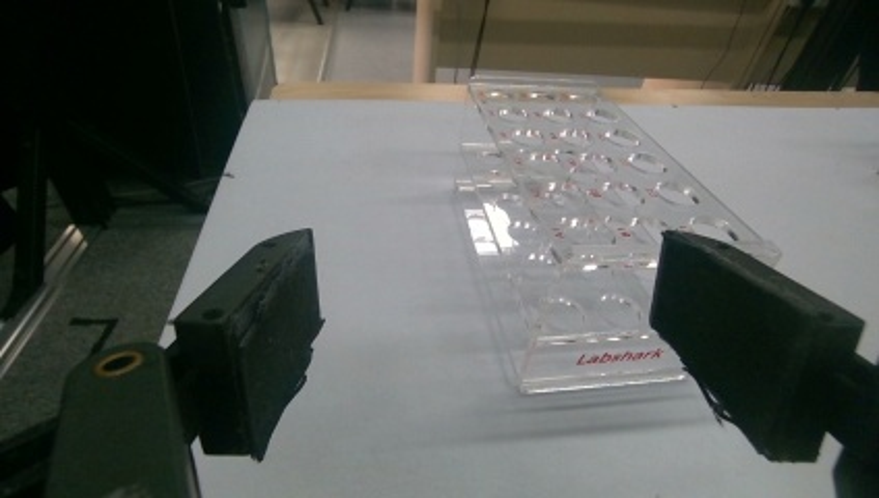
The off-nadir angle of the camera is 50 degrees.
